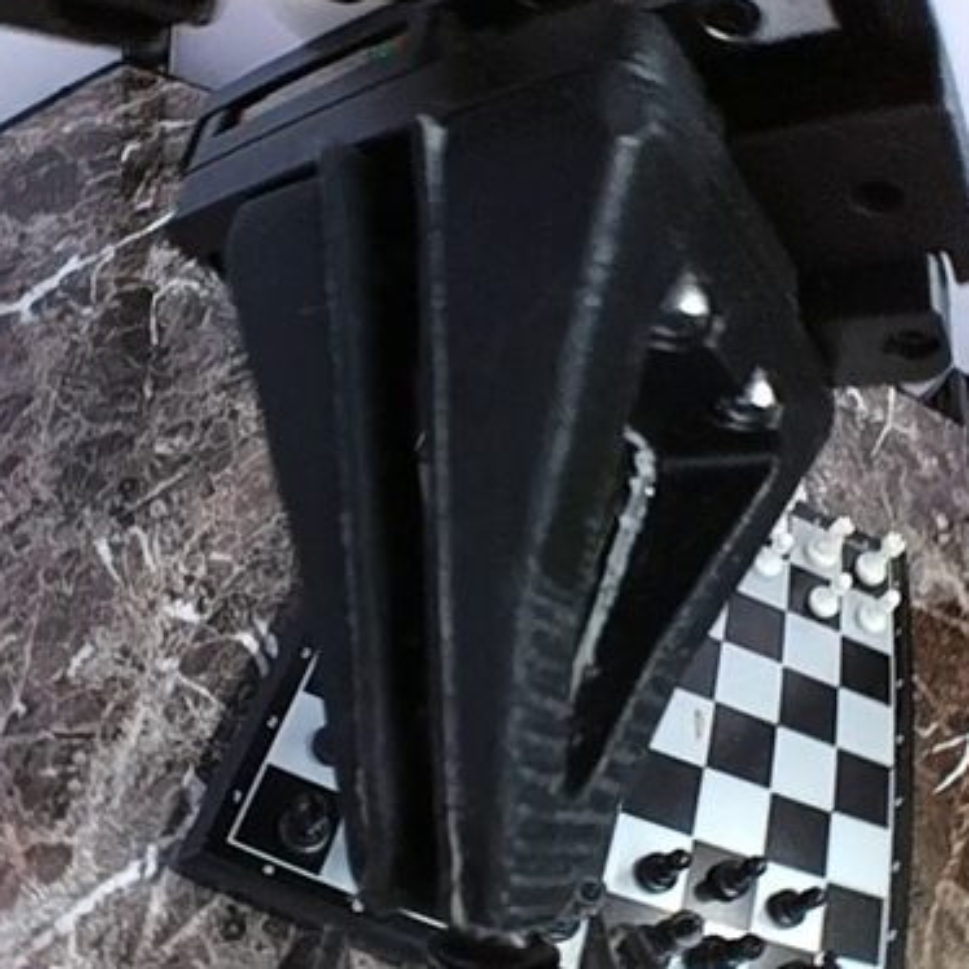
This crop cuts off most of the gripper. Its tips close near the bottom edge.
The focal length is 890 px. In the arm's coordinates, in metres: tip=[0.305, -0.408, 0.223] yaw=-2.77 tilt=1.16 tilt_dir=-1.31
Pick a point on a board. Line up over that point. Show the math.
Board: at (775, 763)
Going straight down, the gripper lands at: (468, 967)
Offset right in the image ≈ 0.183 m
Offset up in the image ≈ 0.123 m
Image right, in the arm's axes = (cos(yaw), sin(yaw)) = (cos(-2.77), sin(-2.77)) = (-0.932, -0.363)
Image up, in the arm's axes = (-sin(yaw), cos(yaw)) = (0.363, -0.932)
Move = offset right × image right + offset up × image up = 0.183 × (-0.932, -0.363) + 0.123 × (0.363, -0.932) = (-0.126, -0.181) m
Target = tip + move = (0.305, -0.408) + (-0.126, -0.181) = (0.179, -0.589) m
Length of the move = √((-0.126)² + (-0.181)²) = 0.221 m
Lined up to begin with (within 0.02 m)? 0.221 ≥ 0.02, so no
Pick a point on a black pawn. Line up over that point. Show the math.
Black pawn: at (713, 959)
Going straight down, the gripper lands at: (468, 967)
Offset right in the image ≈ 0.139 m
Offset up in the image ≈ 0.040 m
Image right, in the arm's axes = (cos(yaw), sin(yaw)) = (cos(-2.77), sin(-2.77)) = (-0.932, -0.363)
Image up, in the arm's axes = (-sin(yaw), cos(yaw)) = (0.363, -0.932)
Move = offset right × image right + offset up × image up = 0.139 × (-0.932, -0.363) + 0.040 × (0.363, -0.932) = (-0.115, -0.088) m
Target = tip + move = (0.305, -0.408) + (-0.115, -0.088) = (0.190, -0.496) m
Length of the move = √((-0.115)² + (-0.088)²) = 0.145 m
Lined up to begin with (within 0.02 m)? 0.145 ≥ 0.02, so no
